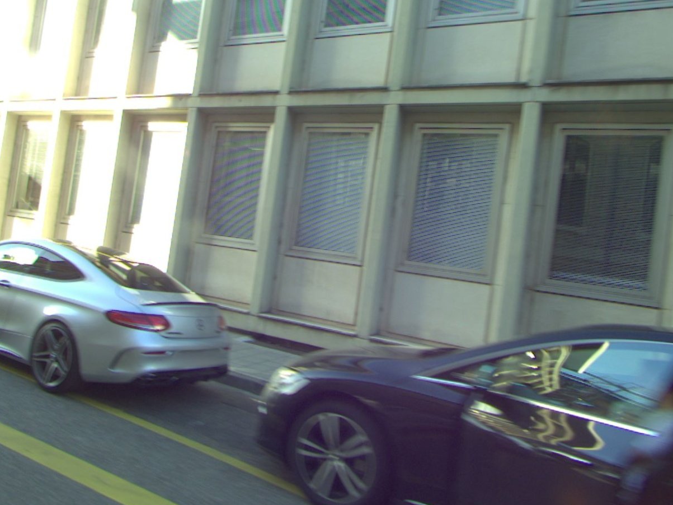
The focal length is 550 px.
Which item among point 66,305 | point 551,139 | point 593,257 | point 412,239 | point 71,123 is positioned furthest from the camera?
point 593,257

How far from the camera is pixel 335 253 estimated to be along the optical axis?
916cm

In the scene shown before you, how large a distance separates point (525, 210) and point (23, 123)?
11.5 metres

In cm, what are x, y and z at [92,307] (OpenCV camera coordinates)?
(-224, 49, 485)

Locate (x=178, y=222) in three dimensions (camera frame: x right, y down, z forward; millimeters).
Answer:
(-2960, -544, 10063)

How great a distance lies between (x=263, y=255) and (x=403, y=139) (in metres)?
2.91

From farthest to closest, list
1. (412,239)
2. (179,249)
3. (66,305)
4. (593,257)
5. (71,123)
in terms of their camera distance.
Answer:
(593,257), (71,123), (179,249), (412,239), (66,305)

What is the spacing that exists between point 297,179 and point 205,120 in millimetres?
2333

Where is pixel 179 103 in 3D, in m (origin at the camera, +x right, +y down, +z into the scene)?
(-3.03, -2.77, 10.29)

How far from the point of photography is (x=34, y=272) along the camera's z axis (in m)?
5.45

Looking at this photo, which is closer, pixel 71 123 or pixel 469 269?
pixel 469 269

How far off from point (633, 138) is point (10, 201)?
41.6 feet

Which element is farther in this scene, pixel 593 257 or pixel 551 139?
pixel 593 257

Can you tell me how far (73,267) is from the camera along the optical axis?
5314 millimetres

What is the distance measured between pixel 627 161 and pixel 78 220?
34.3ft

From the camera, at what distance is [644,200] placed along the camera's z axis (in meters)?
12.5

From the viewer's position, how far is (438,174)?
8.65 metres

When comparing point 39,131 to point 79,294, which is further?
point 39,131

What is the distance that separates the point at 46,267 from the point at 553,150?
6688 mm

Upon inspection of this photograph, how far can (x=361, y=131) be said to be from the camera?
30.0 feet

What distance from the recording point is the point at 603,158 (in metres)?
9.40

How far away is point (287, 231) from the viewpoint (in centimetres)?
956

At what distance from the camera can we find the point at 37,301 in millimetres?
5104
